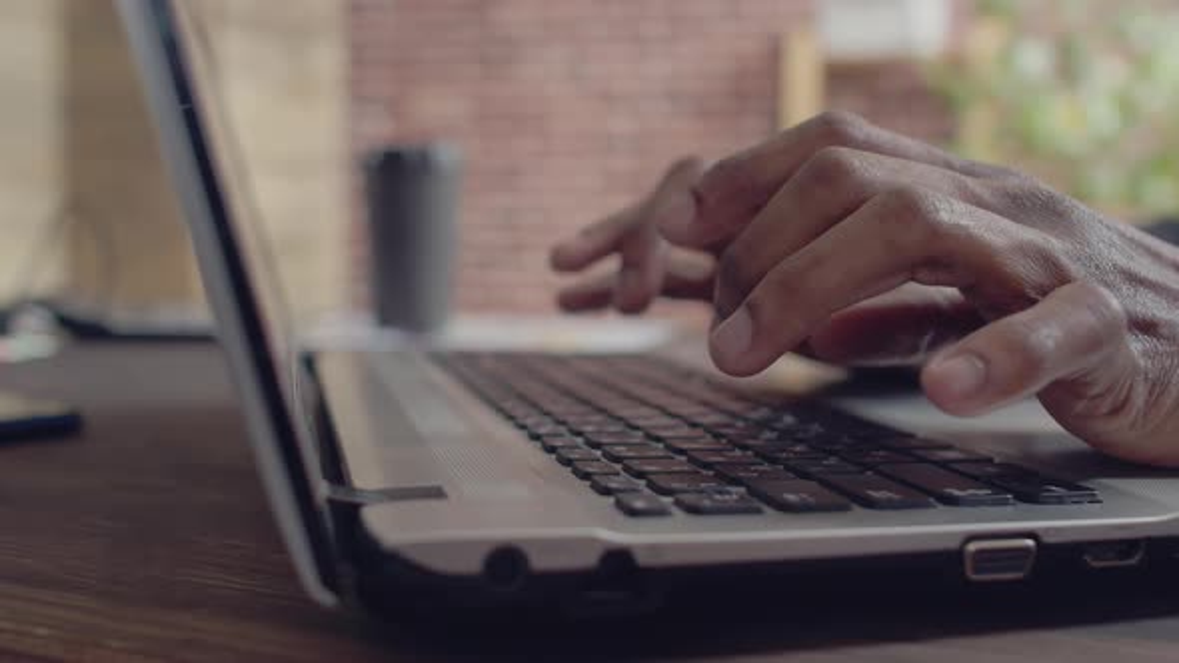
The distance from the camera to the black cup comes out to 1106 millimeters.
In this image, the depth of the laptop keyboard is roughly 494 millimeters.
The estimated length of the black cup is 117 millimeters.
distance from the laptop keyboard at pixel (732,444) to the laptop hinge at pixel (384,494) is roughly 124 millimeters
